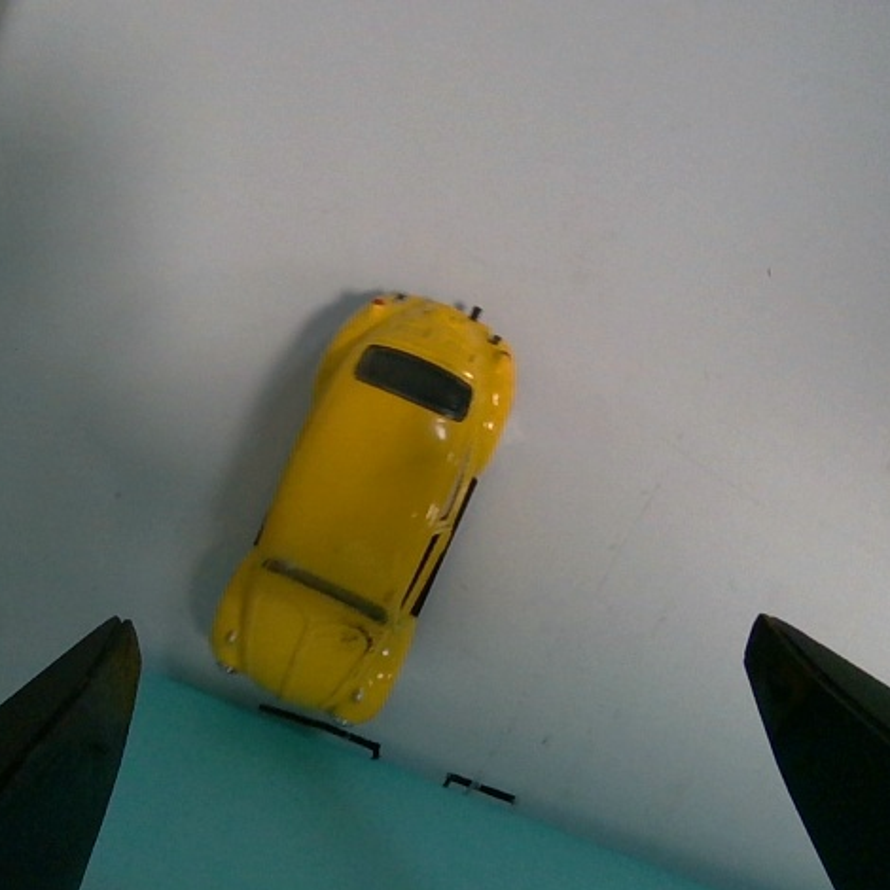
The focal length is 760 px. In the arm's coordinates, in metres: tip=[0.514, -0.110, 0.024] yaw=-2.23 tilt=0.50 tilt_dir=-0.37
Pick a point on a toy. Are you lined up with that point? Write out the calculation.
Toy: at (319, 610)
Where the gripper would land: (444, 550)
Gap right in the picture ≈ -0.028 m
Gap up in the picture ≈ -0.015 m
Picture right, in the arm's axes = (cos(yaw), sin(yaw)) = (cos(-2.23), sin(-2.23)) = (-0.612, -0.790)
Picture up, in the arm's axes = (-sin(yaw), cos(yaw)) = (0.790, -0.612)
Move = gap right × picture right + gap up × picture up = -0.028 × (-0.612, -0.790) + (-0.015) × (0.790, -0.612) = (0.005, 0.031) m
Goal = tip + move = (0.514, -0.110) + (0.005, 0.031) = (0.519, -0.079) m
Distance to move = √(0.005² + 0.031²) = 0.031 m
Lined up (within 0.02 m)? 0.031 ≥ 0.02, so no
